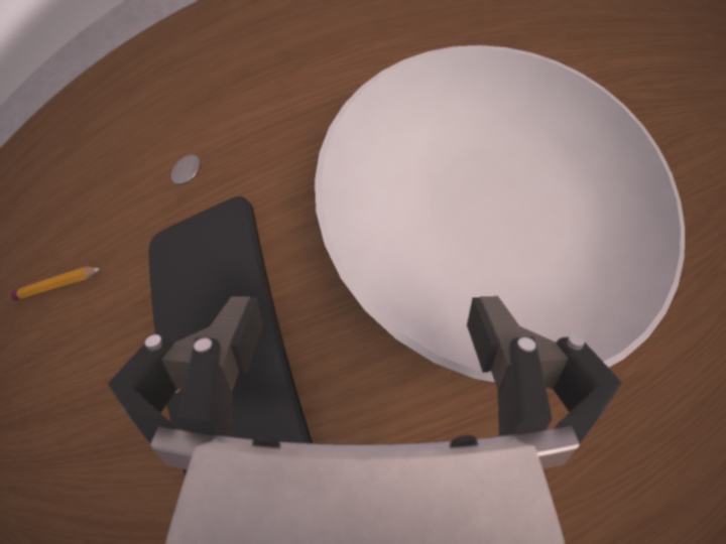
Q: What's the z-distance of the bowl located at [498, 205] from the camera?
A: 17.7 cm
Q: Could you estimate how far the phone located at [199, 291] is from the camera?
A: 18.2 cm
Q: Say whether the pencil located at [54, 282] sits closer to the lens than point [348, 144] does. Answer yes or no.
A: no
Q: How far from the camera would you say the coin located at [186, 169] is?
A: 22.1 cm
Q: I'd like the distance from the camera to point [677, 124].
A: 18.3 cm
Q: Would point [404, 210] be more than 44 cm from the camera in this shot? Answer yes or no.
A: no
